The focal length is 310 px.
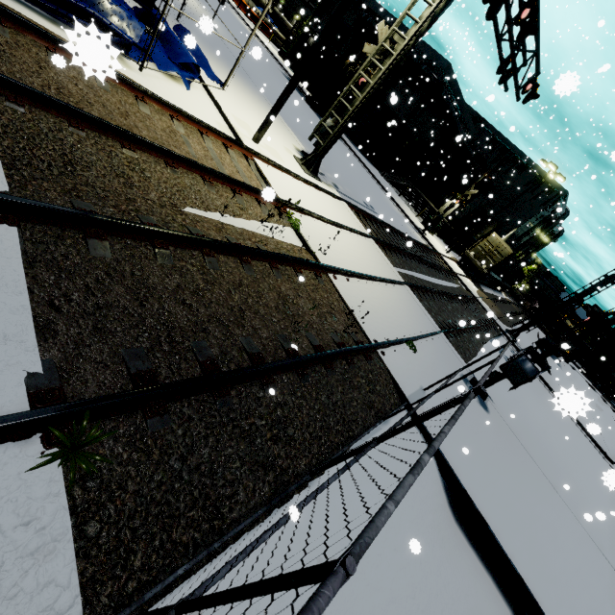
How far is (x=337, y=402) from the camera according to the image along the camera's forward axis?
4562 millimetres

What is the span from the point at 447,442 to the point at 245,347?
15.1ft

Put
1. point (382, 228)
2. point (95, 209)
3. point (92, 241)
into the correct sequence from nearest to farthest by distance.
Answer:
point (92, 241) → point (95, 209) → point (382, 228)

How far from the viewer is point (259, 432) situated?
3.31 metres

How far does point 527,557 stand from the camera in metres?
5.36

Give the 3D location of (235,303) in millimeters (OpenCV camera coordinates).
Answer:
(-1014, -61, 4355)

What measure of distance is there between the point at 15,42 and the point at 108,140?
1.98 m

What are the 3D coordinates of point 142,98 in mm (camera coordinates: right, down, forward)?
(-3312, -4200, 6180)

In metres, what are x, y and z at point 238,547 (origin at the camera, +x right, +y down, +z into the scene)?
(-0.58, 2.03, 2.61)

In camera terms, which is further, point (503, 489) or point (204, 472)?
point (503, 489)

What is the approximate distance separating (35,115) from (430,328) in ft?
33.7

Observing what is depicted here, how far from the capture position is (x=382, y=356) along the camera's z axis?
6410 mm

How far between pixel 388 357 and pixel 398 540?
330cm

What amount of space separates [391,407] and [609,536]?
11169 mm

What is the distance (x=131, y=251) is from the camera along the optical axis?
362 cm

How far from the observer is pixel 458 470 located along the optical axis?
5621 mm

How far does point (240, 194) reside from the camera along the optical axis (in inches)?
260

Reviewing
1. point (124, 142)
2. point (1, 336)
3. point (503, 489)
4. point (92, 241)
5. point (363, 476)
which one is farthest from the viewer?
point (503, 489)

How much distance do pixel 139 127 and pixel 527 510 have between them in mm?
10845

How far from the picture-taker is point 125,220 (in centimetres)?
357

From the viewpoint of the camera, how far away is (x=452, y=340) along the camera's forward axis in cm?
1138

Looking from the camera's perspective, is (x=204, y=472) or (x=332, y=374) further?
(x=332, y=374)

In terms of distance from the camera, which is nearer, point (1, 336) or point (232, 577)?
point (1, 336)
